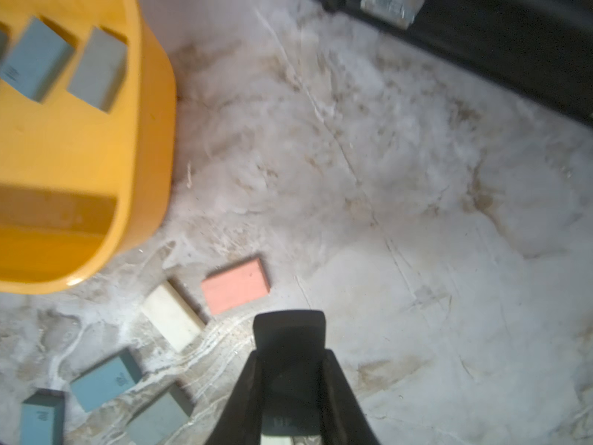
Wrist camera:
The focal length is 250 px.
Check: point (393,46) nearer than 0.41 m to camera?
Yes.

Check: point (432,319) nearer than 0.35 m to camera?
Yes.

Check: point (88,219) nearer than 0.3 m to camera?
Yes.

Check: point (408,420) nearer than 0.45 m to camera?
Yes.

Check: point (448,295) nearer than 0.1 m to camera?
No.

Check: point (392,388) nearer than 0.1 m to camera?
No.

